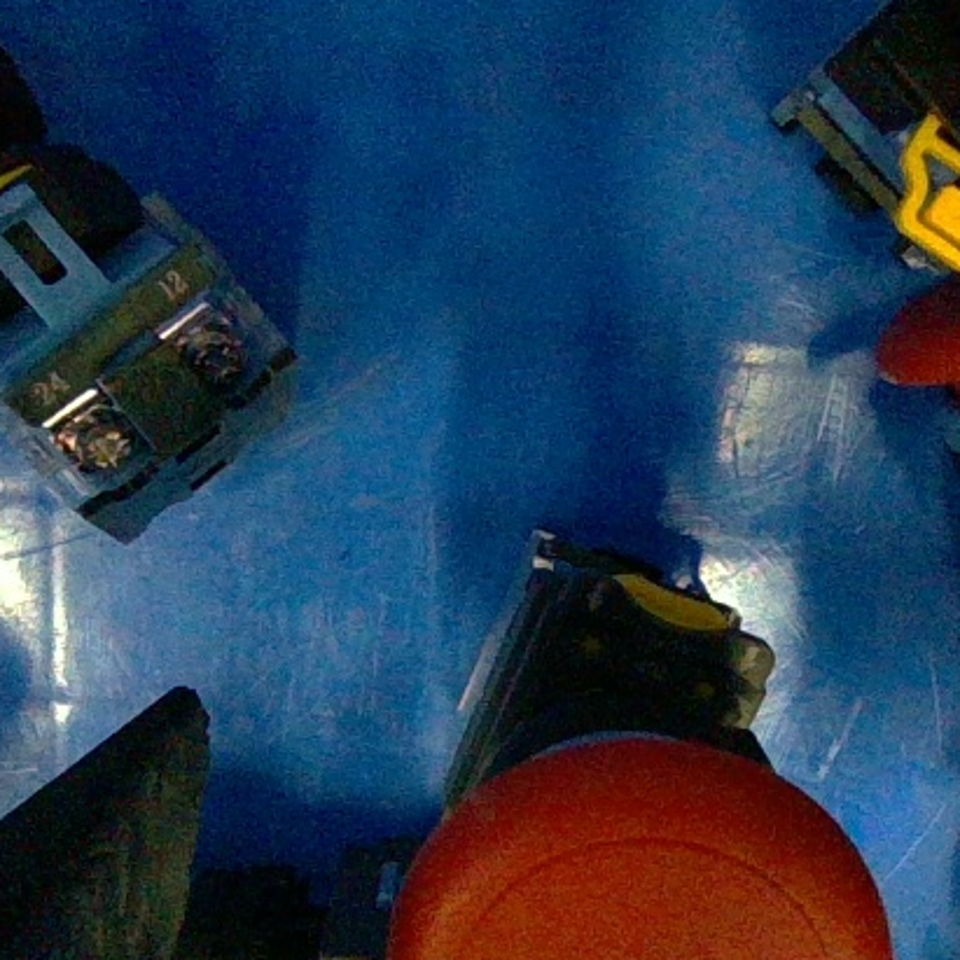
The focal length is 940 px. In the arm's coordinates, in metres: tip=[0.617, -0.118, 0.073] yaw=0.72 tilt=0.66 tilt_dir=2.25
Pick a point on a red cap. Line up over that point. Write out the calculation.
Red cap: at (641, 907)
Going straight down, the gripper lands at: (576, 708)
Error right in the image: about 0.000 m
Error up in the image: about -0.011 m
Image right, in the arm's axes = (cos(yaw), sin(yaw)) = (cos(0.72), sin(0.72)) = (0.752, 0.659)
Image up, in the arm's axes = (-sin(yaw), cos(yaw)) = (-0.659, 0.752)
Move = error right * image right + error up * image up = 0.000 * (0.752, 0.659) + (-0.011) * (-0.659, 0.752) = (0.007, -0.008) m
Target = tip + move = (0.617, -0.118) + (0.007, -0.008) = (0.624, -0.126) m
Distance to move = sqrt(0.007^2 + (-0.008)^2) = 0.011 m
Lined up to begin with (within 0.02 m)? 0.011 < 0.02, so yes
